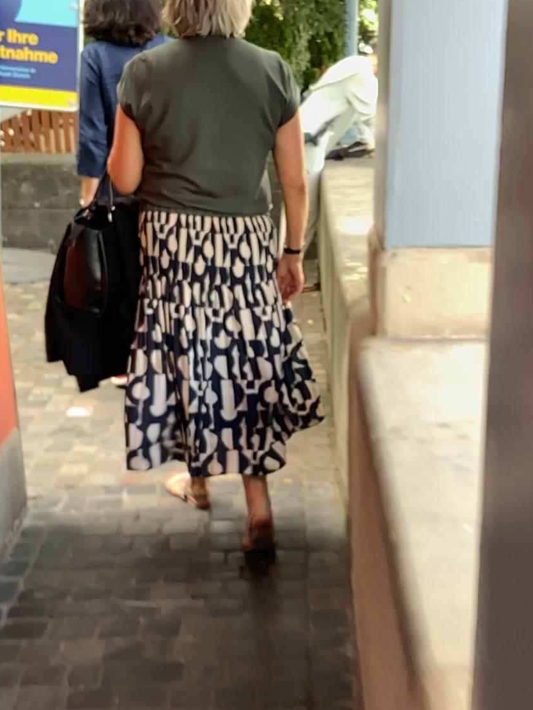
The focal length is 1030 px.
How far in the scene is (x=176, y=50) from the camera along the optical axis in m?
2.64

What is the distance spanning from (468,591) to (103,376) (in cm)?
185

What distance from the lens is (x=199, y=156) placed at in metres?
2.67

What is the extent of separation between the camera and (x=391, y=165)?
8.11 ft

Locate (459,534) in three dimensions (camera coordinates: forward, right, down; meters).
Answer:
(1.46, 0.28, 0.26)

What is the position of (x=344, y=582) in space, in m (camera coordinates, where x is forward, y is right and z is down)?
(2.78, 0.21, 0.62)

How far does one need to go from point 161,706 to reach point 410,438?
2.96 feet

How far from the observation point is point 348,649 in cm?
243

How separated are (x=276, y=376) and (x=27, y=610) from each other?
2.94 ft

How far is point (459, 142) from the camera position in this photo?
95.2 inches

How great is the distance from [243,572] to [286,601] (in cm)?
19

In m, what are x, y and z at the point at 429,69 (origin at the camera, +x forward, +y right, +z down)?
(2.36, 0.38, -0.65)

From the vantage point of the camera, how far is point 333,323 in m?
3.55

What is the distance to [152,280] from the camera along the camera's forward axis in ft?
9.20

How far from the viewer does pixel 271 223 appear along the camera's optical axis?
9.39 feet

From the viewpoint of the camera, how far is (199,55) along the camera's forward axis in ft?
8.66
